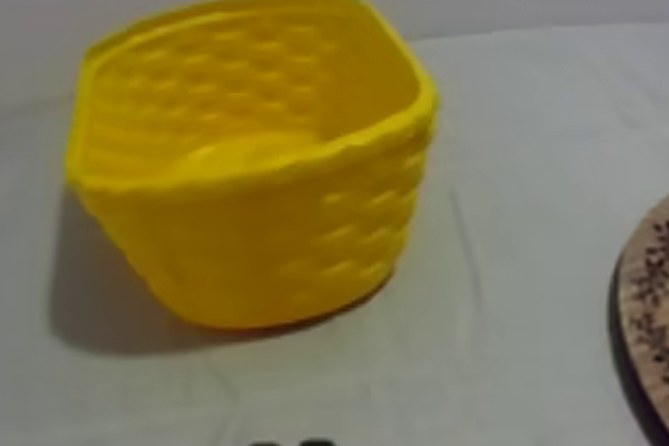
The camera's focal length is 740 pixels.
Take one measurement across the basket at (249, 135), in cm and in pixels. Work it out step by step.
Physical span: about 18.1 cm
Edges: (67, 161), (424, 161)
Span in the image = 424 - 67 = 357 px
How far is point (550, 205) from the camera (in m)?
0.463
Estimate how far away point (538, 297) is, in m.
0.402
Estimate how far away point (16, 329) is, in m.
0.448
